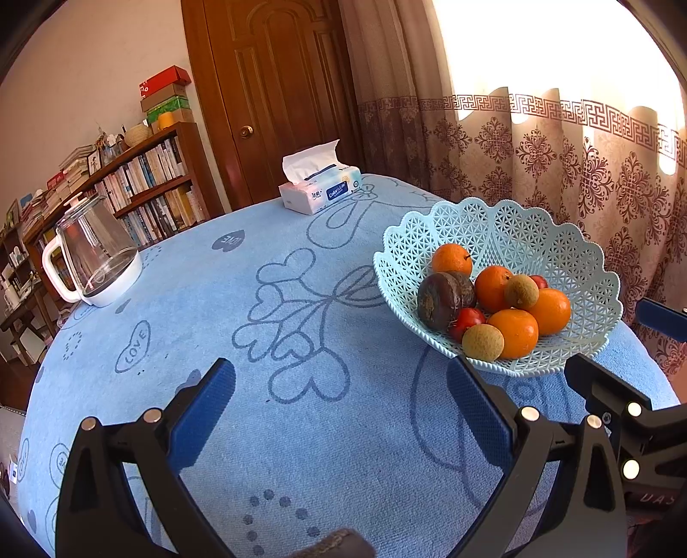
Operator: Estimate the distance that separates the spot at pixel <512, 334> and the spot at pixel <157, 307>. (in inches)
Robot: 15.4
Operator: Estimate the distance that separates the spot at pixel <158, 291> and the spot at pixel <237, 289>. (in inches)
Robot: 6.1
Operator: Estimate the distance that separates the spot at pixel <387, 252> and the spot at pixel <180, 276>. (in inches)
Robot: 12.3
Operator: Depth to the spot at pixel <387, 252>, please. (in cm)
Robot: 22.3
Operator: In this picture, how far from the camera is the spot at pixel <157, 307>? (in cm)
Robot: 29.5
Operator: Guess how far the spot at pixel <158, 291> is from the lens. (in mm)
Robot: 328
